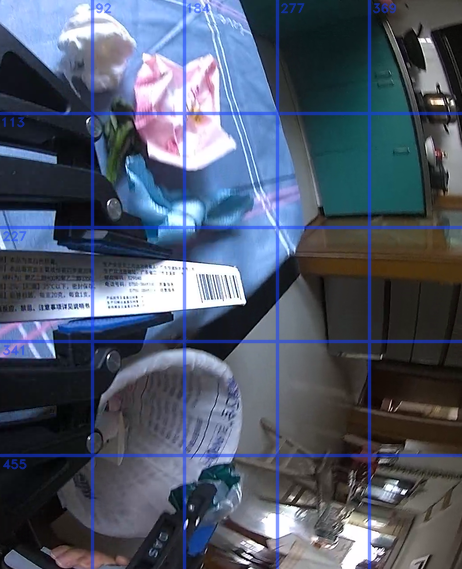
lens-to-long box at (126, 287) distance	4 inches.
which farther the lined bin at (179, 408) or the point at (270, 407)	The point at (270, 407).
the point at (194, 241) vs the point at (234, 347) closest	The point at (194, 241).
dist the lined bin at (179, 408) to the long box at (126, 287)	15 inches.
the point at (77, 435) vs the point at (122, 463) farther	The point at (122, 463).
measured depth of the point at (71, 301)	3 inches.
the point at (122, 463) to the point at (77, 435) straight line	17 inches.
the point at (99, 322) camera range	3 inches.
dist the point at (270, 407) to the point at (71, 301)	61 inches.
